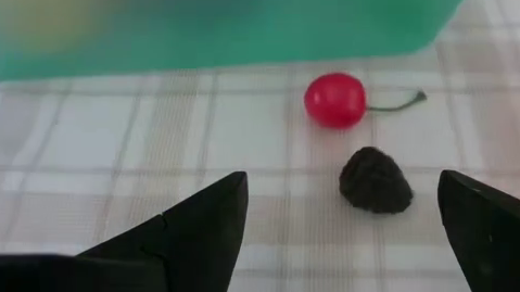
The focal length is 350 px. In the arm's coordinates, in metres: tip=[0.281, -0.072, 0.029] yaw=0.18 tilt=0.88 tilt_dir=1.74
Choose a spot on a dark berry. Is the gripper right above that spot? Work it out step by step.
Dark berry: pixel (376, 179)
Where the gripper would land: (329, 218)
Offset right in the picture ≈ 0.016 m
Offset up in the picture ≈ 0.011 m
Picture right, in the arm's axes = (cos(yaw), sin(yaw)) = (cos(0.18), sin(0.18)) = (0.984, 0.179)
Picture up, in the arm's axes = (-sin(yaw), cos(yaw)) = (-0.179, 0.984)
Move = offset right × picture right + offset up × picture up = 0.016 × (0.984, 0.179) + 0.011 × (-0.179, 0.984) = (0.014, 0.014) m
Goal = tip + move = (0.281, -0.072) + (0.014, 0.014) = (0.295, -0.058) m
Distance to move = √(0.014² + 0.014²) = 0.01980 m
Lined up (within 0.02 m)? 0.01980 < 0.02, so yes
